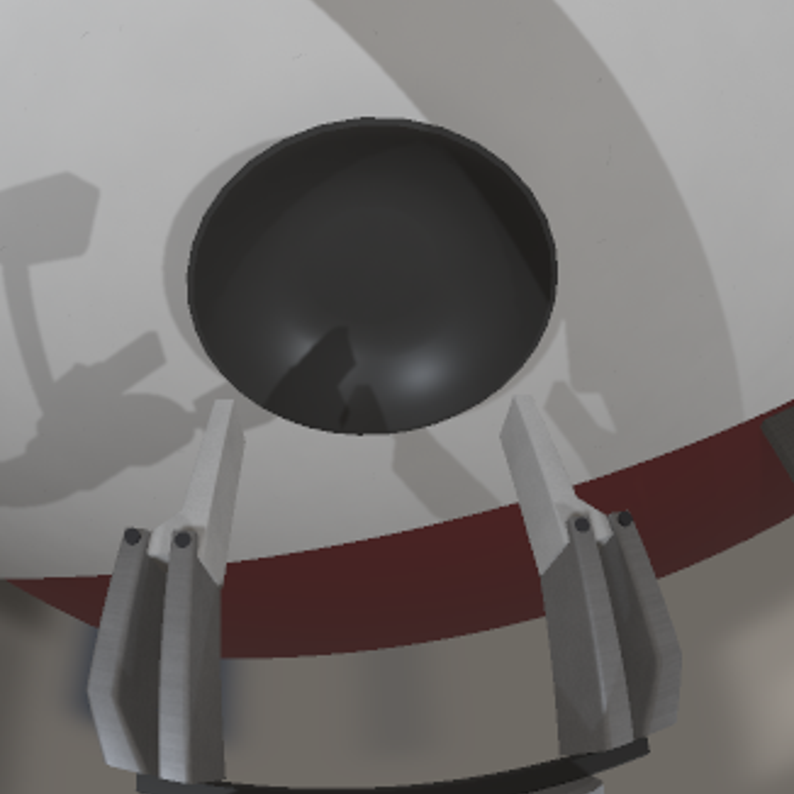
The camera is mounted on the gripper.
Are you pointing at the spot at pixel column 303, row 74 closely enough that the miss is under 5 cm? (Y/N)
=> N
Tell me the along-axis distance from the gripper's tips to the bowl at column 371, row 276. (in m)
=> 0.101 m
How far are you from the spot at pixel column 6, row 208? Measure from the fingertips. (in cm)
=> 23.6 cm
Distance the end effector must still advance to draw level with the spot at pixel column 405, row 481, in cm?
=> 10.7 cm
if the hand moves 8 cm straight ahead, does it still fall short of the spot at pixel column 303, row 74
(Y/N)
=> Y
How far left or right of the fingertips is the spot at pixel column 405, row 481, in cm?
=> Right 3.4 cm
